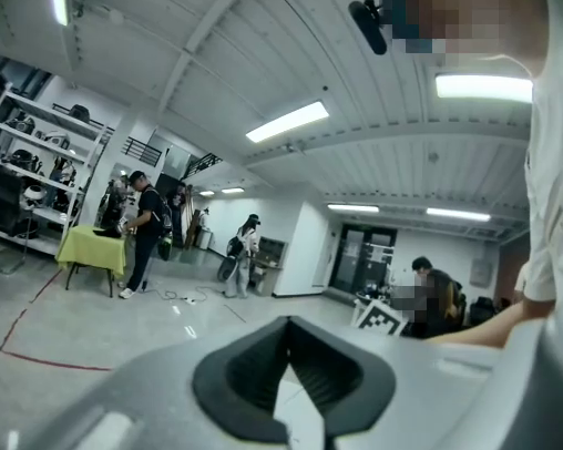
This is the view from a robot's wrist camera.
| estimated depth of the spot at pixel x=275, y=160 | 325.6 centimeters |
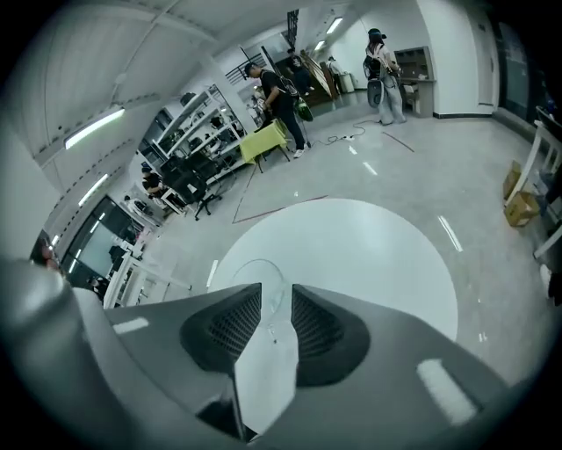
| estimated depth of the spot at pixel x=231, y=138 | 315.6 centimeters |
